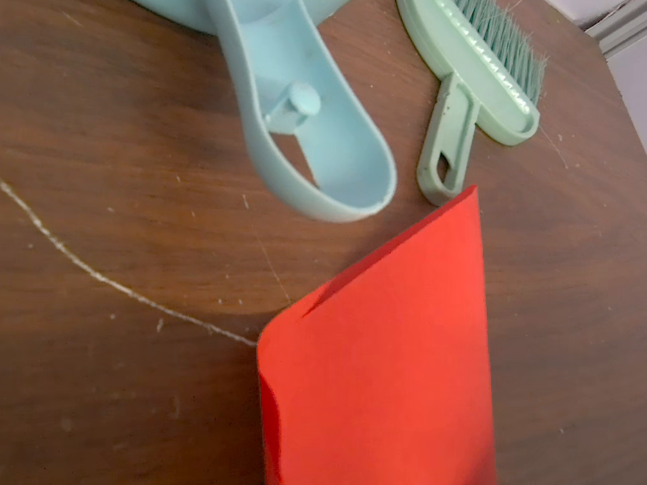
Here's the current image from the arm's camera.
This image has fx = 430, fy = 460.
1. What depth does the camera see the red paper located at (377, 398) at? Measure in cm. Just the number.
13
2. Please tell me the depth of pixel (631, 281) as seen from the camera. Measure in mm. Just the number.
337
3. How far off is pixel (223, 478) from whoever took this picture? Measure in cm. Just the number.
10
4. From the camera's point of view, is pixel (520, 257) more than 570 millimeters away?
no
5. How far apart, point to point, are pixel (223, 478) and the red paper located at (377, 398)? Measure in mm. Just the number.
50
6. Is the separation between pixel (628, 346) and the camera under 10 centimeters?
no
